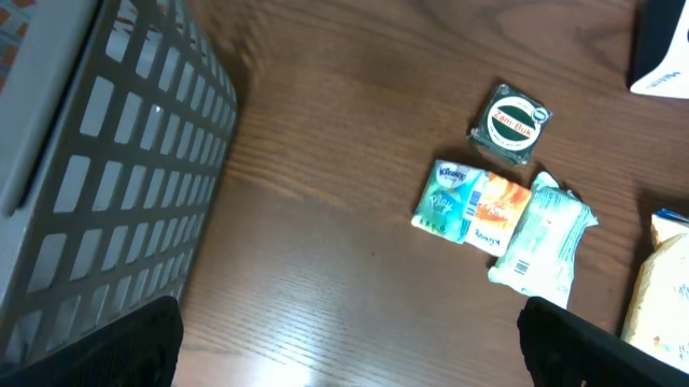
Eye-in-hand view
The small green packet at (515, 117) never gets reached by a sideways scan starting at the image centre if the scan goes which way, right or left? left
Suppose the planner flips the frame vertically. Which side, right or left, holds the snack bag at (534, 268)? right
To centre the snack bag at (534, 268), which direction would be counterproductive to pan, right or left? left
